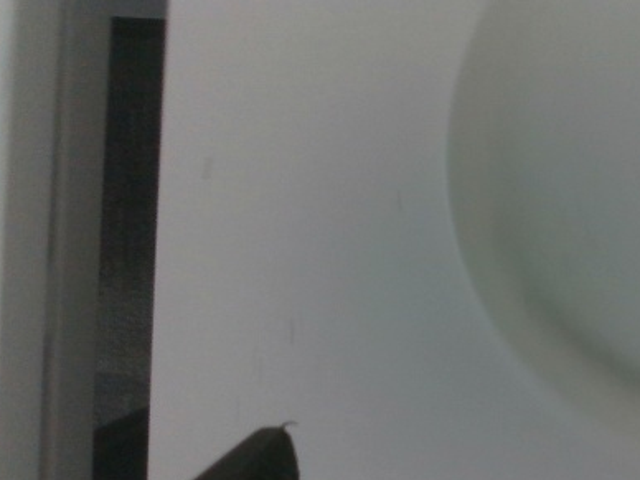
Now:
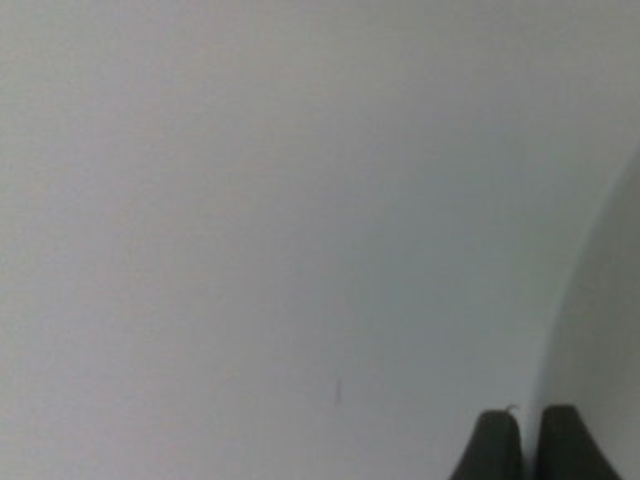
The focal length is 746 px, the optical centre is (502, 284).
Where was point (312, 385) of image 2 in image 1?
[377, 163]
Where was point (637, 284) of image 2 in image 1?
[546, 92]
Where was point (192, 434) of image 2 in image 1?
[314, 190]
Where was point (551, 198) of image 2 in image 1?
[504, 55]
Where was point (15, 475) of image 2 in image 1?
[224, 212]
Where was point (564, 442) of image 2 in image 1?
on the gripper
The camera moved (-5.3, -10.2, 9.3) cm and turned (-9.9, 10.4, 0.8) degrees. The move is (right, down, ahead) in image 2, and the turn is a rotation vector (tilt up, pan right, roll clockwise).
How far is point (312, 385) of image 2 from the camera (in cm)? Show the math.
Same point in image 1: (377, 163)
Lens distortion: small
Without the rotation = (377, 163) rotated by (9.9, -10.4, -0.8) degrees = (219, 18)
Shift in y = 18 - 385 = -367 px
Pixels from centre = 18 - 284 = -266 px
Depth = (focal length × move down - pixels from centre × move ahead) / shift = (746 × (-10.2) - (-266) × 9.3) / (-367) = (-7609.2 - (-2473.8)) / (-367) = -5135.4 / (-367) = 14.0 cm
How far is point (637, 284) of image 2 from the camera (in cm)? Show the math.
Same point in image 1: (546, 92)
Lens distortion: small
Without the rotation = (546, 92) rotated by (9.9, -10.4, -0.8) degrees = (404, -55)
Shift in y = -55 - 284 = -339 px
Pixels from centre = -55 - 284 = -339 px
Depth = (focal length × move down - pixels from centre × move ahead) / shift = (746 × (-10.2) - (-339) × 9.3) / (-339) = (-7609.2 - (-3152.7)) / (-339) = -4456.5 / (-339) = 13.1 cm
